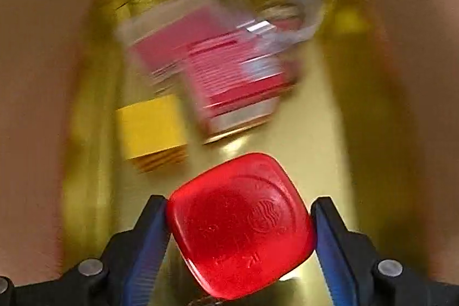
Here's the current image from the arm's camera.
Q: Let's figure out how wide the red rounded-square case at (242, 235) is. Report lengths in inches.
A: about 1.8 in
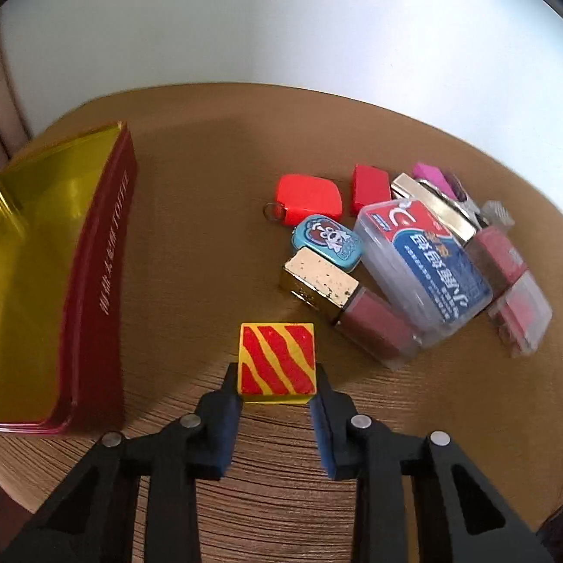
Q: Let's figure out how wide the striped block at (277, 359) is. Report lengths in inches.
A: about 1.1 in
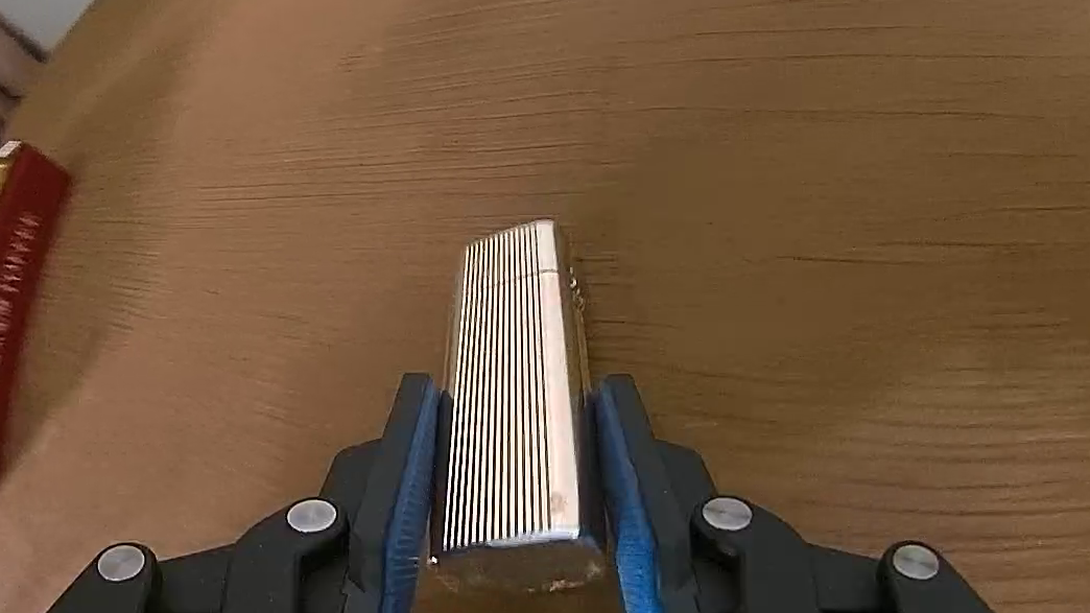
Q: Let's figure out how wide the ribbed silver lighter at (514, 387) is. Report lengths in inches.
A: about 1.0 in
